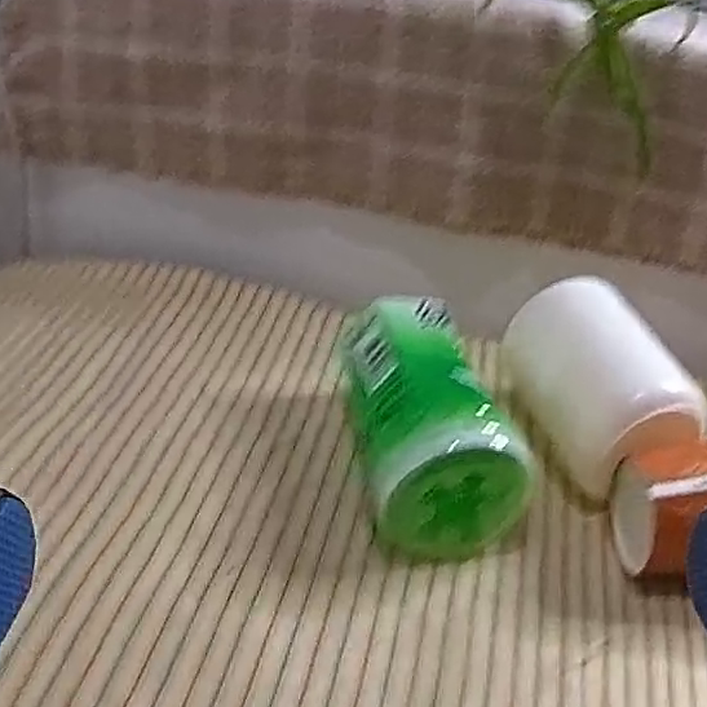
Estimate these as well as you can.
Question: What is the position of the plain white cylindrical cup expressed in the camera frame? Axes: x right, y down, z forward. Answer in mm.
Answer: [107, 46, 337]

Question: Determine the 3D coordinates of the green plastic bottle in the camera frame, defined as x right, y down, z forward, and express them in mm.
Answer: [35, 70, 291]

